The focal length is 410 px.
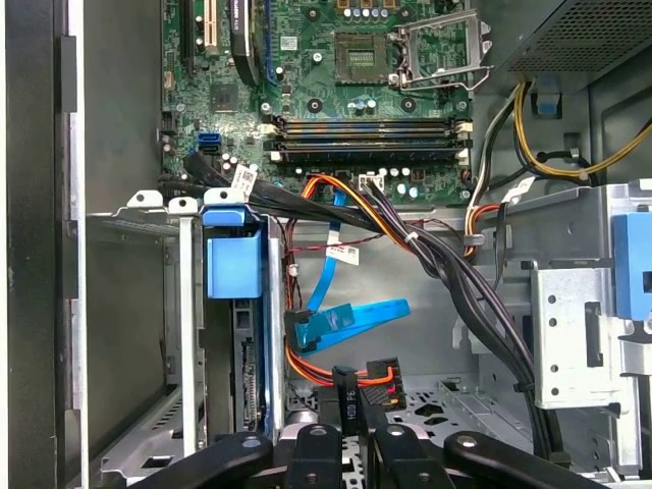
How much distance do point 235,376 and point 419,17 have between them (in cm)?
30.7

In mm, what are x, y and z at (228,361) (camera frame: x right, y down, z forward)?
(-42, 50, 179)

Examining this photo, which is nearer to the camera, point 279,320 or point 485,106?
point 279,320

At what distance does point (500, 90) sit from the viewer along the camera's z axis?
32.7 cm

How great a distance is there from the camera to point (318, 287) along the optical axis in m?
0.27

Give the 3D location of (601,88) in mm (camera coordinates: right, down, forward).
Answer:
(225, -130, 324)

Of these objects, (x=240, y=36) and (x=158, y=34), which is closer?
(x=240, y=36)

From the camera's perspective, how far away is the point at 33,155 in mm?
157

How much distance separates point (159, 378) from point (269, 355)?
0.508ft

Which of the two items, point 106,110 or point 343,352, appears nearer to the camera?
point 106,110

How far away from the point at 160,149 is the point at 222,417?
0.702ft

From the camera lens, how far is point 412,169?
1.042ft

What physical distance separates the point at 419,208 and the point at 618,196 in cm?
15.7

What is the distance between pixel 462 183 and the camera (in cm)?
32.3

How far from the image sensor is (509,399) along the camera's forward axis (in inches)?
10.92

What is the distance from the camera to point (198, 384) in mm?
181

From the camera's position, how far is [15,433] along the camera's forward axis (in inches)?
6.05
